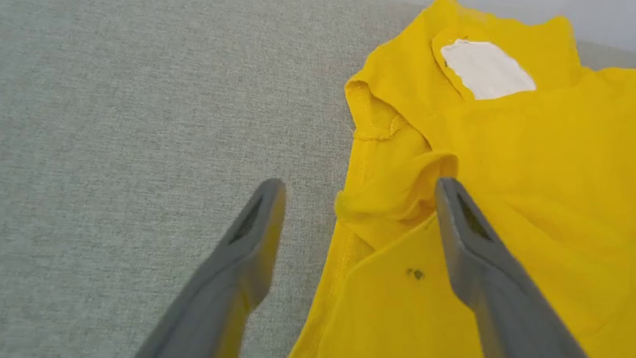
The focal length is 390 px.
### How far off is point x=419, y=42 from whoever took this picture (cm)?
About 26.4 cm.

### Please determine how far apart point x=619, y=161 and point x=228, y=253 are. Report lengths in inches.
About 10.2 in.

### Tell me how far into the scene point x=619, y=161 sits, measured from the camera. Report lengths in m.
About 0.228 m.

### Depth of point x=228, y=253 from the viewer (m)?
About 0.083 m.

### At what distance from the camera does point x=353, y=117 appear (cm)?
About 22.0 cm.

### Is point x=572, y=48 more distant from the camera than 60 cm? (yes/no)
No.

